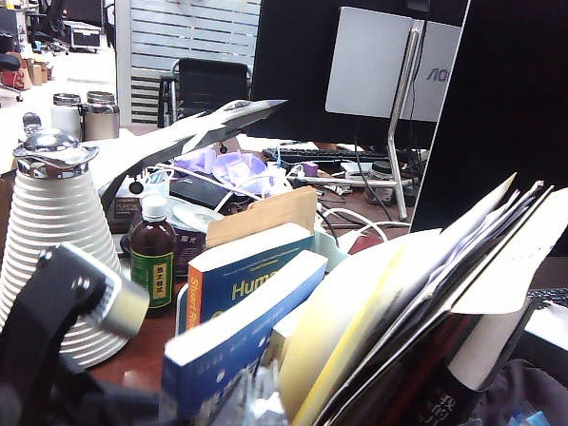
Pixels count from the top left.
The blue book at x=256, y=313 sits 29 centimetres from the camera.
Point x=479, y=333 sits 26 centimetres from the camera.
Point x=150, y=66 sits 279 centimetres from the camera.
